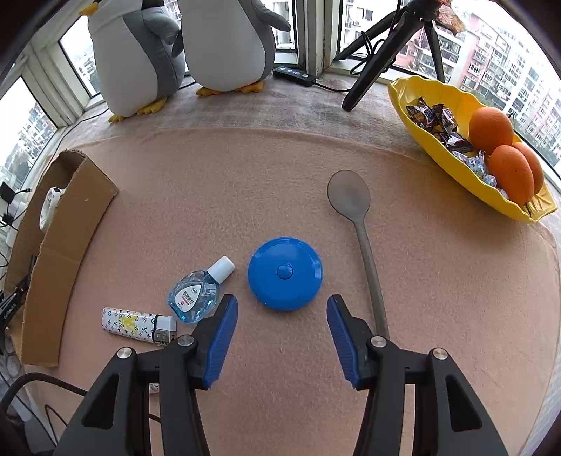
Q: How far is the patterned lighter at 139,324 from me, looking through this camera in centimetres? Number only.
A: 13.5
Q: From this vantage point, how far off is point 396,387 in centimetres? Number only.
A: 5.0
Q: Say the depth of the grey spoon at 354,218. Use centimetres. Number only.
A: 15.8
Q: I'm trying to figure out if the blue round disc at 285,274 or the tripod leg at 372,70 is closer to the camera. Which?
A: blue round disc
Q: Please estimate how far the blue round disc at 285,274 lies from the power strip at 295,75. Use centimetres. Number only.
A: 28.4
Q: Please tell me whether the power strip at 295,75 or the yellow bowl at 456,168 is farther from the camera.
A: power strip
